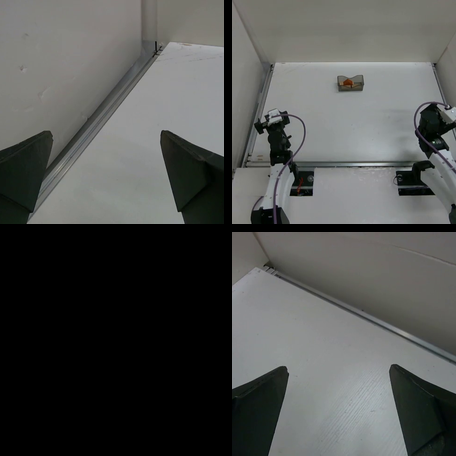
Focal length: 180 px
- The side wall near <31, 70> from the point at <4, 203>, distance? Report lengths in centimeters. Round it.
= 26
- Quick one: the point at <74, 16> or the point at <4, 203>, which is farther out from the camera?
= point at <74, 16>
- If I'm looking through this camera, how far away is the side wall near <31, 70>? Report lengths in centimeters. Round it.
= 31
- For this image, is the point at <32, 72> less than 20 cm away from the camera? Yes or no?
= no
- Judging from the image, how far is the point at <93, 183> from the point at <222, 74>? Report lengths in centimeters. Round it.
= 39
